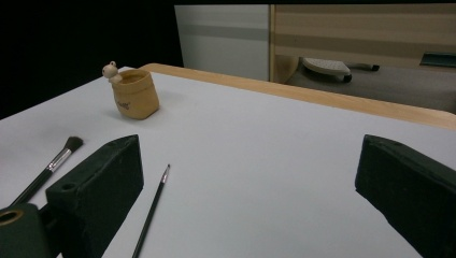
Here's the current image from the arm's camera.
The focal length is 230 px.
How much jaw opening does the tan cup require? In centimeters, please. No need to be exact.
7 cm
